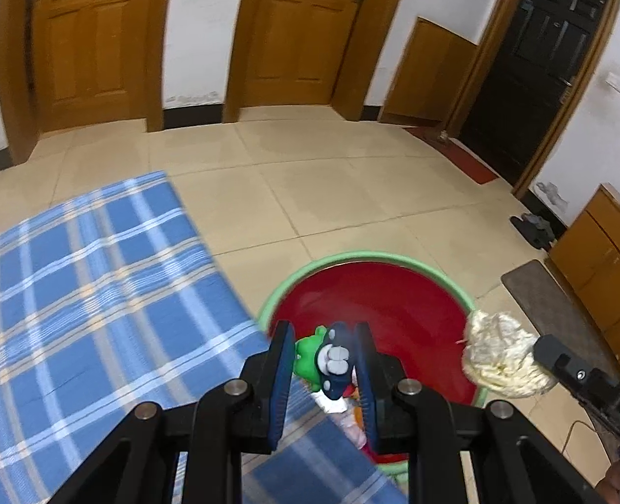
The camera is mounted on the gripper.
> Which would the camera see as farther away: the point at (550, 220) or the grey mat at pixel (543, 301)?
The point at (550, 220) is farther.
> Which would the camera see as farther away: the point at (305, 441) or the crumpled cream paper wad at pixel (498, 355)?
The point at (305, 441) is farther.
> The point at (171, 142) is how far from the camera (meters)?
Approximately 1.392 m.
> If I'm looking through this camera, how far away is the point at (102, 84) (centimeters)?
The camera is 125.7 cm from the point at (102, 84).
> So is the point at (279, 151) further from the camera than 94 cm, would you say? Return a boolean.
true
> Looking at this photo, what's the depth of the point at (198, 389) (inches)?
Close to 7.5 in.
